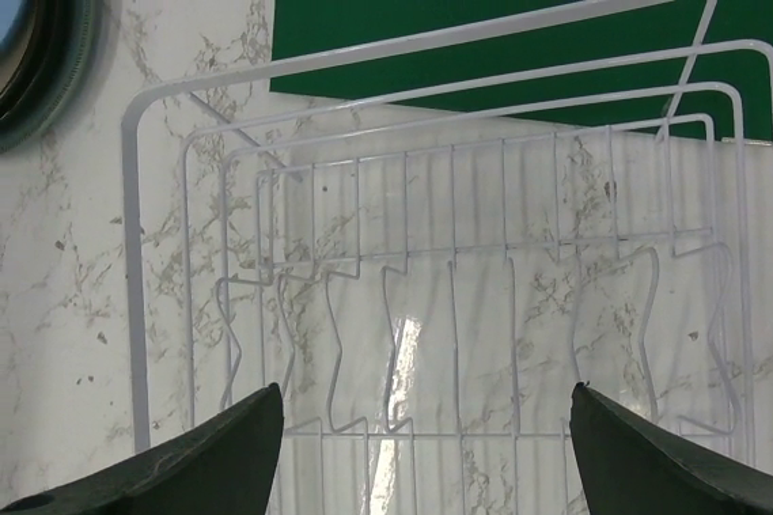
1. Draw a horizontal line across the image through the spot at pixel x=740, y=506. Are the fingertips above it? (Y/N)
Y
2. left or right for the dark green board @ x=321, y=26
left
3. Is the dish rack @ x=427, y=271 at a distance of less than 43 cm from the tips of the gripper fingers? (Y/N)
Y
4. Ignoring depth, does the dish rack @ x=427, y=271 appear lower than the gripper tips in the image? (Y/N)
N
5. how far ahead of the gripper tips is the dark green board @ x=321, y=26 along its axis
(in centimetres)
29.1 cm
